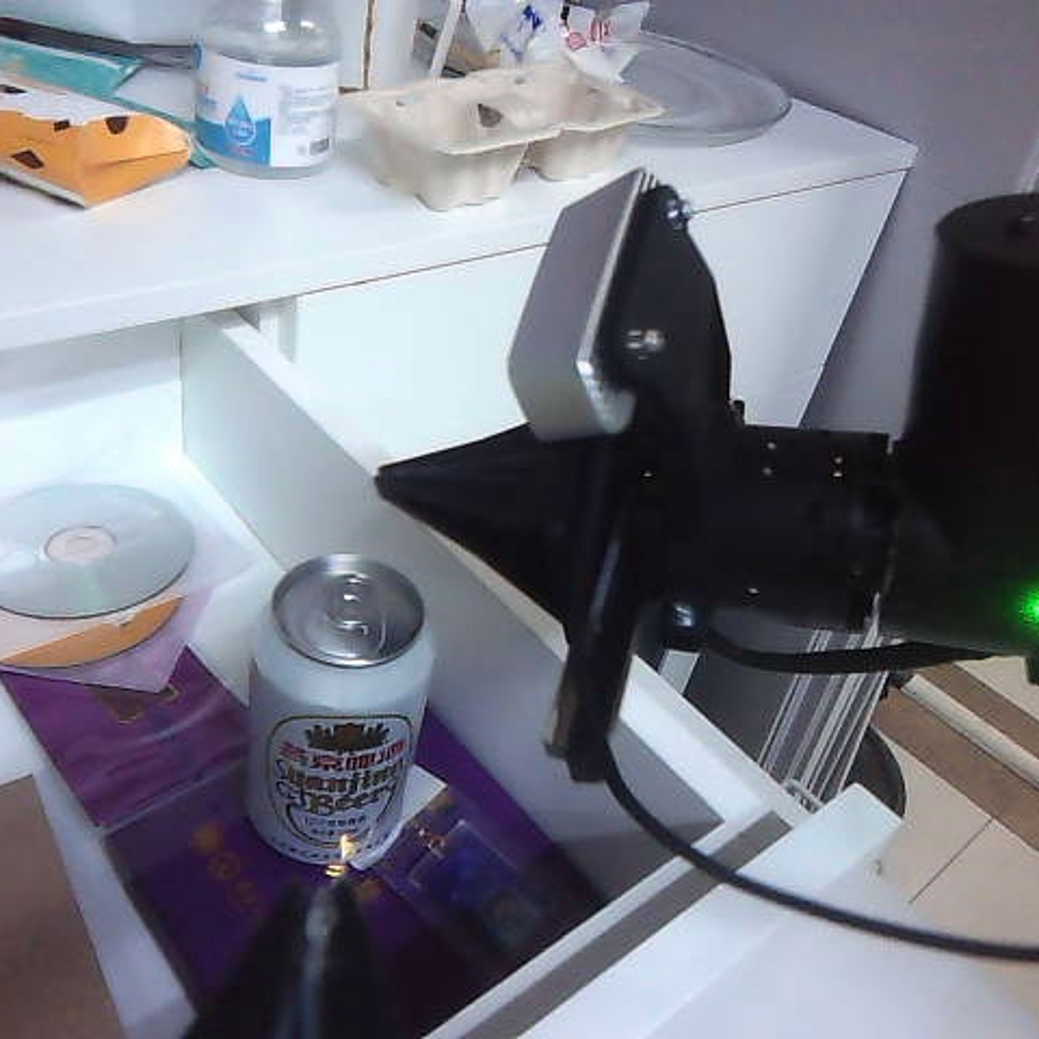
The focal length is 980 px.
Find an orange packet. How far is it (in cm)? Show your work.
Position in the image: (29, 130)
Edge pixels: (12, 179), (39, 88)
Size in pixels = √((39 - 12)² + (179 - 88)²) = 95 px
Physical size ≈ 5.3 cm
Distance from the camera = focal length × physical size / size in pixels = 980 × 5.3 / 95 = 54.7 cm
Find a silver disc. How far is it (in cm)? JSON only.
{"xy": [79, 548], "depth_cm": 54.0}
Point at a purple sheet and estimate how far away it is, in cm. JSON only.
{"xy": [126, 747], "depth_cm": 43.5}
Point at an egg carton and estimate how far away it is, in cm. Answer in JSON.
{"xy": [496, 122], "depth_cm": 61.5}
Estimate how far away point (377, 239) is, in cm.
55.1
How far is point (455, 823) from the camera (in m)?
0.409
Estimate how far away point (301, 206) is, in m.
0.573
